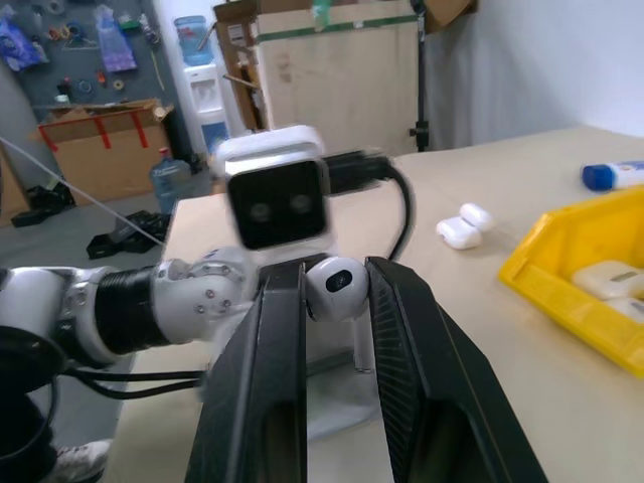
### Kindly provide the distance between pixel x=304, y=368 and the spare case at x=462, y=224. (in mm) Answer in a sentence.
Taking depth into account, pixel x=304, y=368 and the spare case at x=462, y=224 are 399 mm apart.

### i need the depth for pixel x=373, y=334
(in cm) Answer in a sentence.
The depth of pixel x=373, y=334 is 9.0 cm.

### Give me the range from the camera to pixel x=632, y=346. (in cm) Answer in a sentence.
From where the picture was taken, pixel x=632, y=346 is about 24.4 cm away.

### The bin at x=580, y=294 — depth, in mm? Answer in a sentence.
From where the picture was taken, the bin at x=580, y=294 is about 275 mm away.

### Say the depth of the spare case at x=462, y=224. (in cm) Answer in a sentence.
Looking through the camera, the spare case at x=462, y=224 is about 42.6 cm away.

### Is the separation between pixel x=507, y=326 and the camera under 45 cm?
Yes.

